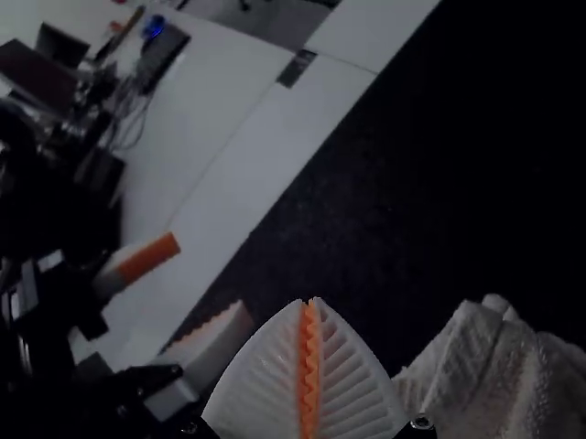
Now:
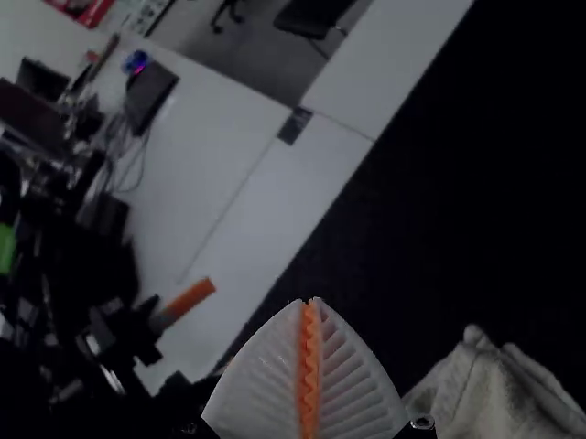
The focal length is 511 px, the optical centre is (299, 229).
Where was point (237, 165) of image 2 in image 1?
[232, 114]
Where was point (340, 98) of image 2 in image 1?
[346, 36]
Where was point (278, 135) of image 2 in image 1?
[278, 79]
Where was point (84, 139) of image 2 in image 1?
[97, 103]
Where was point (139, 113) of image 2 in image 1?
[148, 73]
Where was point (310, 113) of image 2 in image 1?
[314, 54]
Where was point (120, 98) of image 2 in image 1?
[135, 62]
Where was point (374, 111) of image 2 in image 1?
[382, 45]
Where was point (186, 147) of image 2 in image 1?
[186, 101]
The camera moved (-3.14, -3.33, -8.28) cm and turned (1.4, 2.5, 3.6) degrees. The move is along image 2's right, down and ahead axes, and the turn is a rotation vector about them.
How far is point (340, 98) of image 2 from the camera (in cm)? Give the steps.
Same point in image 1: (346, 36)
Lens distortion: too large to triangulate
Depth ≈ 55.6 cm
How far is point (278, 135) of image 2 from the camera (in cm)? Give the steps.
Same point in image 1: (278, 79)
Lens distortion: too large to triangulate
Depth ≈ 62.6 cm
